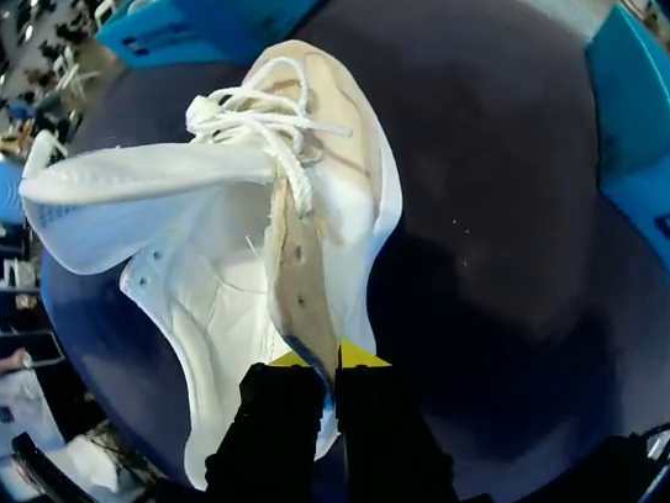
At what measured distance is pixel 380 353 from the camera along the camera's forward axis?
20.1 centimetres

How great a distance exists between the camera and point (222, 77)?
0.832 ft

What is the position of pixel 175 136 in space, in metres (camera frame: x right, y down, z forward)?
(-0.201, -0.145, 0.260)

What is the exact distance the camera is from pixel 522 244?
0.602 ft

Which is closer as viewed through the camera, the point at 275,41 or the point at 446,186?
the point at 446,186

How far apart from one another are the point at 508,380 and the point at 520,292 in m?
0.082

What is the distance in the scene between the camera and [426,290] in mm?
198

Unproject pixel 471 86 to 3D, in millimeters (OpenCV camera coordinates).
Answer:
(141, -167, 199)

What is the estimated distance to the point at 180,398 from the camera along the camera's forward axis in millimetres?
236

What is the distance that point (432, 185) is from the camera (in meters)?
0.202

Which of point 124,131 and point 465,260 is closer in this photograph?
point 465,260

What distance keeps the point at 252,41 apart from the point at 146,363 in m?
0.412

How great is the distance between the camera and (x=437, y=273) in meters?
0.197

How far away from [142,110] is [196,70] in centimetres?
11.8

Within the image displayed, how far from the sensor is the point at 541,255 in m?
0.179

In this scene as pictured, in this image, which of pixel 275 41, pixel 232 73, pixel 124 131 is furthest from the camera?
pixel 124 131

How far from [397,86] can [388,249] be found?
0.529ft

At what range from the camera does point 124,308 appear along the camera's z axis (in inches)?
10.33

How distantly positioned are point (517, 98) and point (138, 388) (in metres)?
0.599

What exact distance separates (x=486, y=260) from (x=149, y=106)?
484mm

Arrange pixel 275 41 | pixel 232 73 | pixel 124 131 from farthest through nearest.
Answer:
pixel 124 131
pixel 232 73
pixel 275 41

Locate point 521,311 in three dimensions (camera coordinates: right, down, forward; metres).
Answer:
(0.162, 0.053, 0.180)

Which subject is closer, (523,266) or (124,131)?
(523,266)
